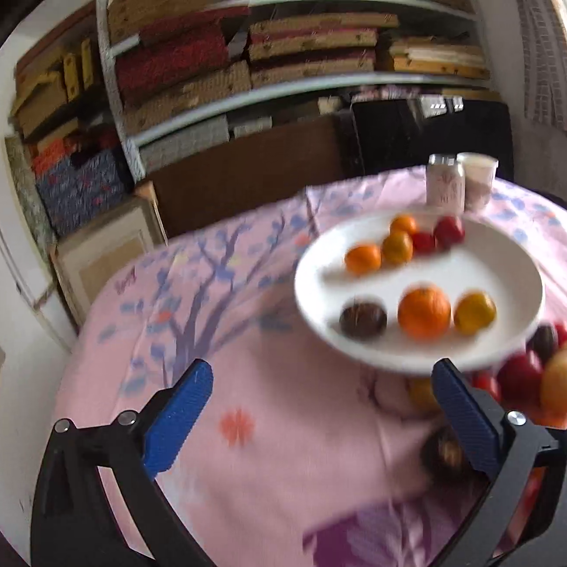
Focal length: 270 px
Prompt: Drag the white plate near [491, 262] horizontally toward the nearest side edge of the frame. Which of its sides is at the front, left or right?
A: right
B: left
Response: A

Prompt: If a pointer landed on the tangerine near [363, 261] when it was meant for the paper cup, which direction would correct it, right or left?
A: right
B: left
Response: A

Prompt: A robot must accept the correct claim about distance to the camera. Which does it accept: the large orange near [423, 308] is nearer or the paper cup is nearer?
A: the large orange is nearer
B: the paper cup is nearer
Response: A

